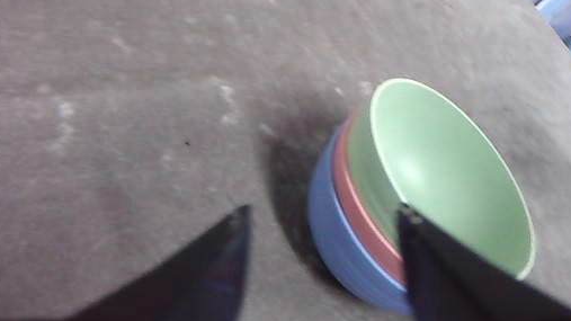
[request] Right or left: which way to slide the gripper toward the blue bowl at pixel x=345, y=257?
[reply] right
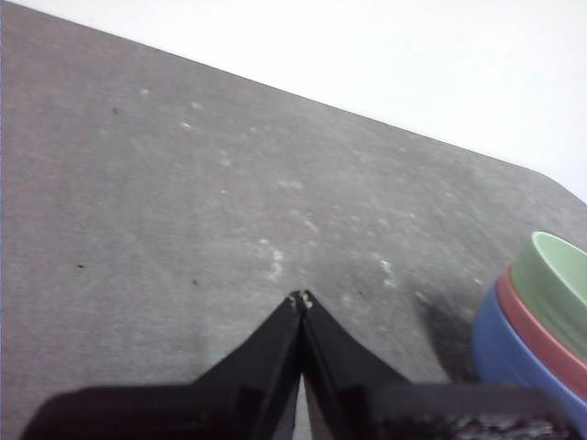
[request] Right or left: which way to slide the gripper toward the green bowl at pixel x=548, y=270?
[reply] right
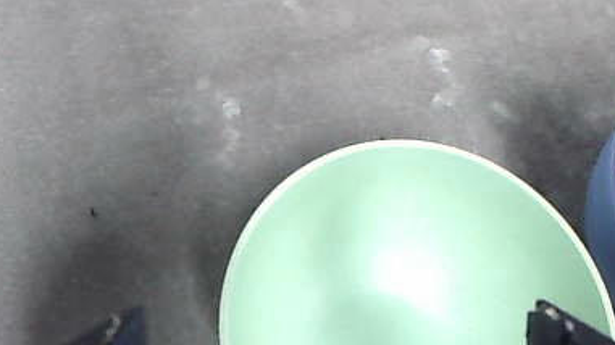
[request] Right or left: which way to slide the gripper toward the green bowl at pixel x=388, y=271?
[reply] right
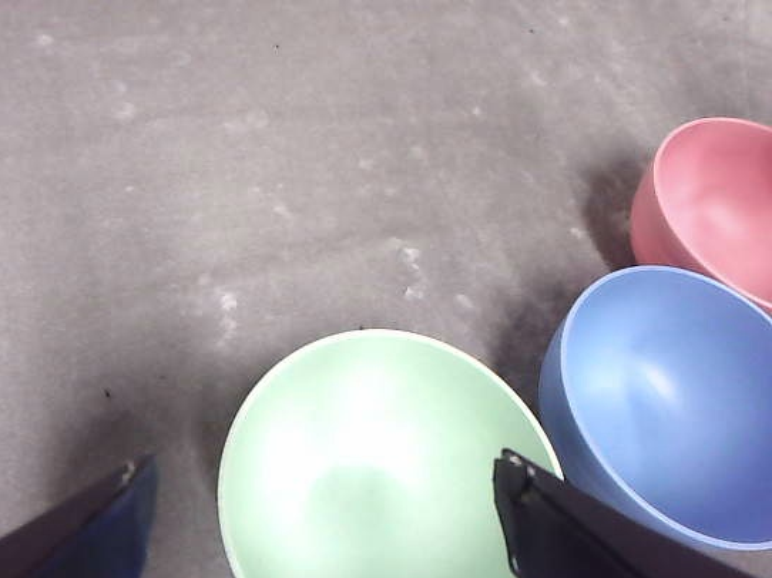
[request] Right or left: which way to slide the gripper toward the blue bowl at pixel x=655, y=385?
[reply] right
